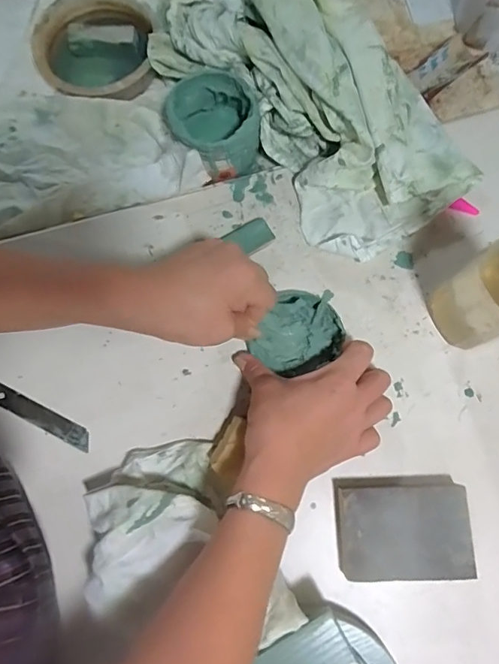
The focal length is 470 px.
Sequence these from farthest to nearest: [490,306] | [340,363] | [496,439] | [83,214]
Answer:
[83,214]
[496,439]
[340,363]
[490,306]

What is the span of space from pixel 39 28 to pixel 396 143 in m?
0.368

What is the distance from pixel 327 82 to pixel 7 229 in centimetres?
31.9

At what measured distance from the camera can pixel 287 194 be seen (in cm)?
45.1

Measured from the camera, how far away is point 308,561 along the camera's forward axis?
390 mm

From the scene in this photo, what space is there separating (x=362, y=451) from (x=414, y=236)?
0.204m

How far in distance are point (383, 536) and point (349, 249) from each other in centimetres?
23.9

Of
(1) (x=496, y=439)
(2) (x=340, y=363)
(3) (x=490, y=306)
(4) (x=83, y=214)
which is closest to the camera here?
(3) (x=490, y=306)

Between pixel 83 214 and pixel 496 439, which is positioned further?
pixel 83 214

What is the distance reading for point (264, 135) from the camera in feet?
1.471

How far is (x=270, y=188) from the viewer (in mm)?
451

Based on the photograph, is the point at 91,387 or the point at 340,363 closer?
the point at 340,363

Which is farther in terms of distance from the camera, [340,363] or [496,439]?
[496,439]

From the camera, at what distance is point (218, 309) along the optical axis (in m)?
0.335

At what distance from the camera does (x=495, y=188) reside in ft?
1.483

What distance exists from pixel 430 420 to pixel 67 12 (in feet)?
1.769

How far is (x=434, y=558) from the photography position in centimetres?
35.9

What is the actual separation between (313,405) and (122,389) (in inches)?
7.02

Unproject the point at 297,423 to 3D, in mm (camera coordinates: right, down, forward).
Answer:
(34, 65, 338)

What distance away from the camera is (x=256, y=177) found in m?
0.450

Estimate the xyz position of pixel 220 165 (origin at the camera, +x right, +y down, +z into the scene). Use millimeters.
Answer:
(-26, -154, 436)

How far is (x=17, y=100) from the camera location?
0.494m

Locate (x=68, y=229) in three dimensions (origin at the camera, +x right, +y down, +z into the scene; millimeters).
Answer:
(-171, -97, 451)
